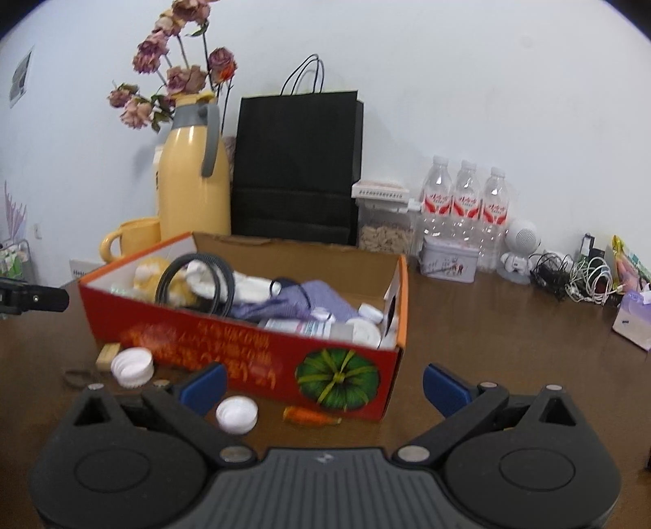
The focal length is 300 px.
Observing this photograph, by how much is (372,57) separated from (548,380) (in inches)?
26.65

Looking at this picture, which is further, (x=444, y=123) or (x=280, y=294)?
(x=444, y=123)

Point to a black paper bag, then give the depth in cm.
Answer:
(297, 167), 54.1 cm

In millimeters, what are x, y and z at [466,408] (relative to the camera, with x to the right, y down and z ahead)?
(39, 32, 73)

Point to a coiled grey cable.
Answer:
(195,281)

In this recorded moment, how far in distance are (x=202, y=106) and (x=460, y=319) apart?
51.2 cm

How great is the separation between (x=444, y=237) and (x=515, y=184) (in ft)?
0.731

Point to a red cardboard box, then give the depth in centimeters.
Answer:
[261, 346], 20.6 centimeters

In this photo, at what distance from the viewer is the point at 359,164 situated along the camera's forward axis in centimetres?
56.6

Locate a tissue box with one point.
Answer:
(635, 322)

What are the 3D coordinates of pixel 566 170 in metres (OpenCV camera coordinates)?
(0.550, -0.281, 0.485)

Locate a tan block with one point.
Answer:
[108, 353]

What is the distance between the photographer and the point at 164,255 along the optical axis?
382mm

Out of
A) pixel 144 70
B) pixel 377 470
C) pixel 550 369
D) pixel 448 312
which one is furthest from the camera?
pixel 144 70

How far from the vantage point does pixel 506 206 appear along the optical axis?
1.697ft

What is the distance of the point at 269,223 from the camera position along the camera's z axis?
592mm

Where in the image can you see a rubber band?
(77, 379)

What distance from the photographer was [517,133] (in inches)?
19.42

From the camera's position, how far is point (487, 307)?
421 mm

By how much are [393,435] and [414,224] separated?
1.314ft

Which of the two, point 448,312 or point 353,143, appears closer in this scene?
point 448,312

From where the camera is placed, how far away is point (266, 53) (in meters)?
0.547

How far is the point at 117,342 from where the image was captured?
0.259 metres
